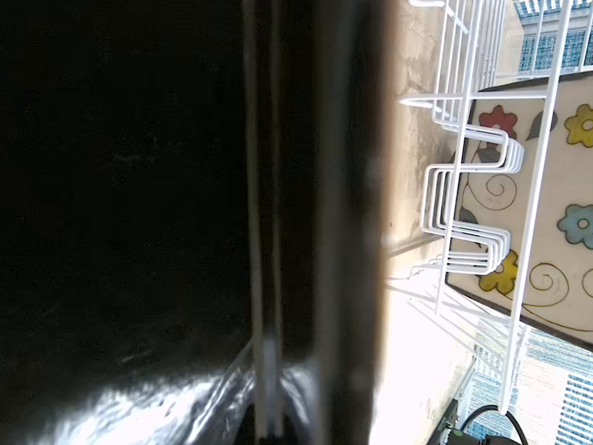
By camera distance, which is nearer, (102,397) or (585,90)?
(102,397)

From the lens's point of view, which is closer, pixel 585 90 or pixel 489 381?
pixel 585 90

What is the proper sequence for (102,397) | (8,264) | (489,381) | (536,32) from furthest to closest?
1. (489,381)
2. (536,32)
3. (102,397)
4. (8,264)

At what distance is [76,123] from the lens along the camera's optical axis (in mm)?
93

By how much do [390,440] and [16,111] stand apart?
1.598 feet

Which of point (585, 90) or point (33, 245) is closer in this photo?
point (33, 245)

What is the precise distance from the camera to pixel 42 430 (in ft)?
0.36

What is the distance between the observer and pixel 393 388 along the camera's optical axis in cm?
41.7

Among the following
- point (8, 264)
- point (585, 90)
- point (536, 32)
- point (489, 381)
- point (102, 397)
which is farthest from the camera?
point (489, 381)

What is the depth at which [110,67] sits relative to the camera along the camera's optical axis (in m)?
0.10

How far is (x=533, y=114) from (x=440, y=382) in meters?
0.45

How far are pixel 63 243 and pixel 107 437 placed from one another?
7.3 cm

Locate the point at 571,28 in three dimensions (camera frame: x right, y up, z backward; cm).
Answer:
(57.5, 37.9, -74.4)

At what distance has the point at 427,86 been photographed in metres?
0.35

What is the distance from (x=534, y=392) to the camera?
0.85 metres

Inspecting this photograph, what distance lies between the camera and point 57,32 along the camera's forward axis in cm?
8.6

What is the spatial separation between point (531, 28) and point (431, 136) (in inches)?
24.37

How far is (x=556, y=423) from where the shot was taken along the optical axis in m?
0.83

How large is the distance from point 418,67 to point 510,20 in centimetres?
42.9

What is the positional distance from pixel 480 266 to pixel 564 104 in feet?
0.52

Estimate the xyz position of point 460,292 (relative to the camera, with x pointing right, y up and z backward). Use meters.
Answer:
(0.186, -0.075, -0.405)

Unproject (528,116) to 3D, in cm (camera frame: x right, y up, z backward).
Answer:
(22.8, 9.8, -35.0)

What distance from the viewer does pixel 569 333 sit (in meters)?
0.31
